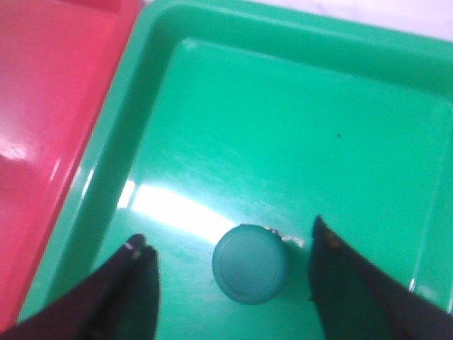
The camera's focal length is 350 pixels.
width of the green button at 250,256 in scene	1.5 inches
